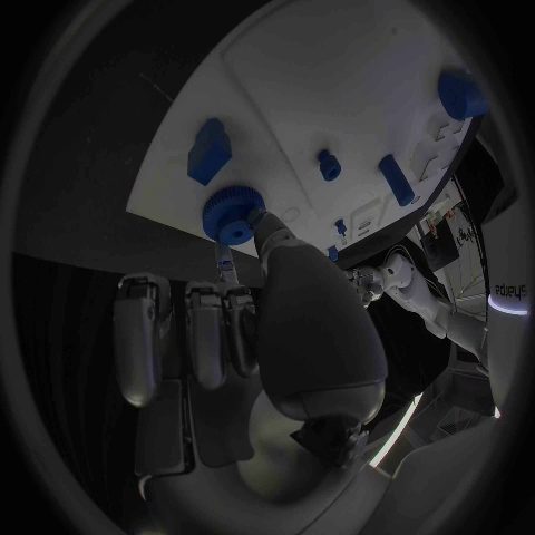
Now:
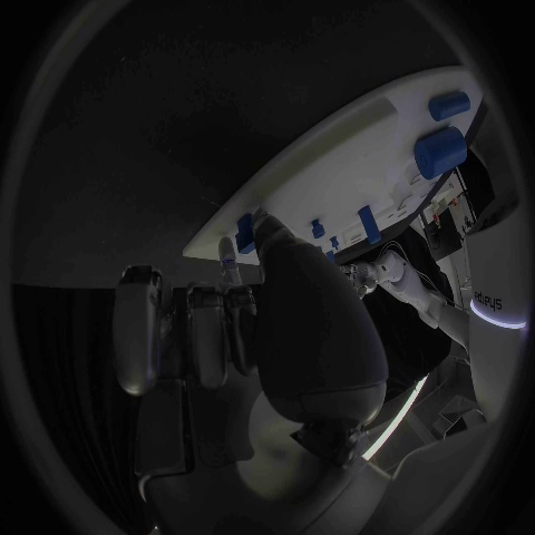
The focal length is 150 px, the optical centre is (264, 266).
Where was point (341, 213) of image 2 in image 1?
[360, 155]
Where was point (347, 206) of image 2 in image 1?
[368, 143]
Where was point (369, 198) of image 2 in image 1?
[394, 142]
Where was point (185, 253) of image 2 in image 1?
[129, 205]
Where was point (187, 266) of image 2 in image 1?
[142, 238]
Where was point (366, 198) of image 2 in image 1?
[391, 139]
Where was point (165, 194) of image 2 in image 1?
[97, 83]
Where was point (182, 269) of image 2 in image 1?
[135, 242]
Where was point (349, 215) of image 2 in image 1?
[368, 167]
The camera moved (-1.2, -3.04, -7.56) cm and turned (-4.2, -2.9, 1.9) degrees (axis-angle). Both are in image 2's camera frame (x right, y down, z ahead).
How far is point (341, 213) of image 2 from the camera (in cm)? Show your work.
Match in image 1: (360, 155)
Lens distortion: too large to triangulate
Depth by eye ≈ 16.0 cm
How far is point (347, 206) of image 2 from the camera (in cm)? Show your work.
Match in image 1: (368, 143)
Lens distortion: too large to triangulate
Depth by eye ≈ 14.9 cm
